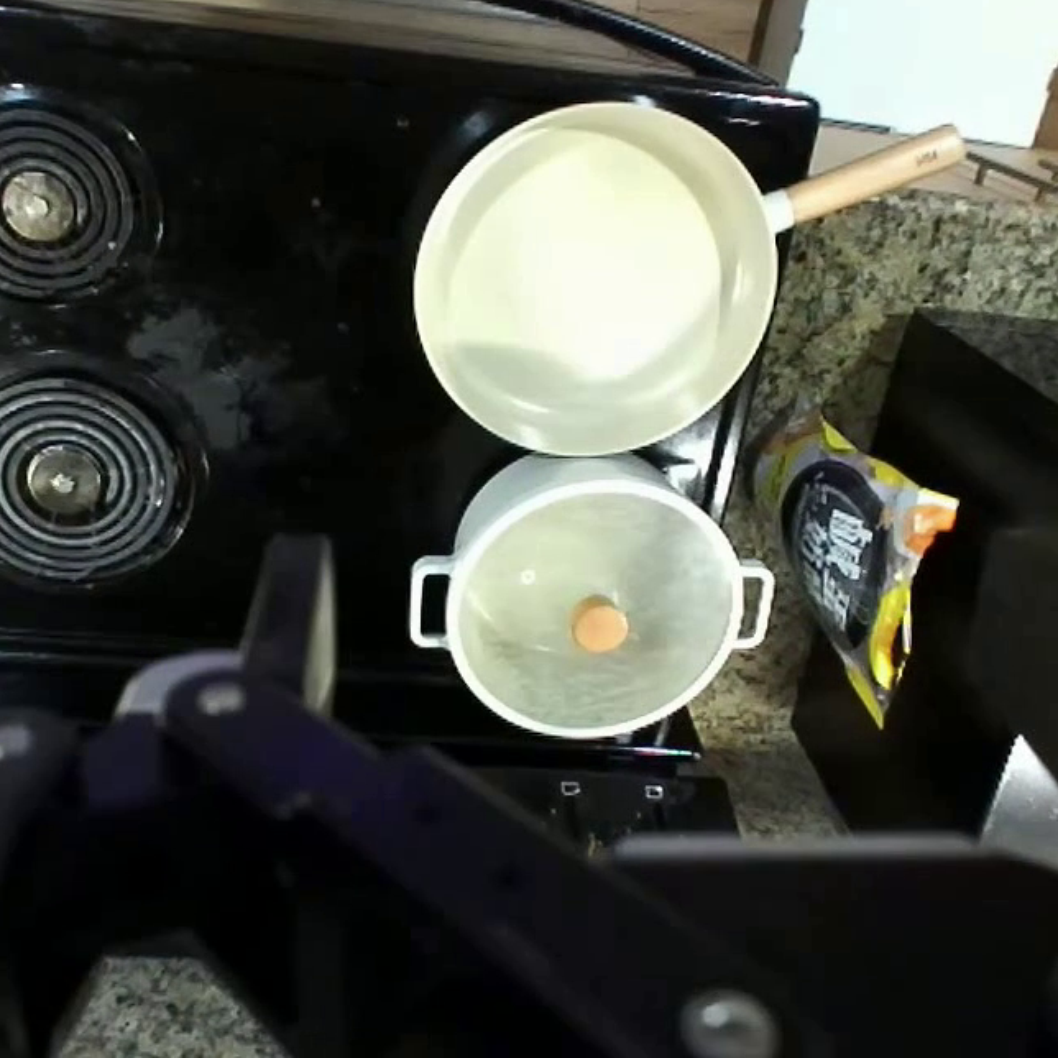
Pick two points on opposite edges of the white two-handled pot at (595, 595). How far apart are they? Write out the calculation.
Physical size ≈ 23.9 cm
Opposite edges: (491, 708), (681, 497)
Size in the image = √((681 − 491)² + (708 − 497)²) = 284 px
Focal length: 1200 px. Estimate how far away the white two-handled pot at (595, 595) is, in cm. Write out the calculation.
Depth = focal length × physical size / size in the image = 1200 × 23.9 / 284 = 101.0 cm
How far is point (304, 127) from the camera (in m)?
0.947
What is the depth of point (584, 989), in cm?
7.2
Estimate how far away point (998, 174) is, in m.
1.361
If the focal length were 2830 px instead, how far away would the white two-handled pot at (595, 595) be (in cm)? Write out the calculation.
Depth = focal length × physical size / size in the image = 2830 × 23.9 / 284 = 238.2 cm
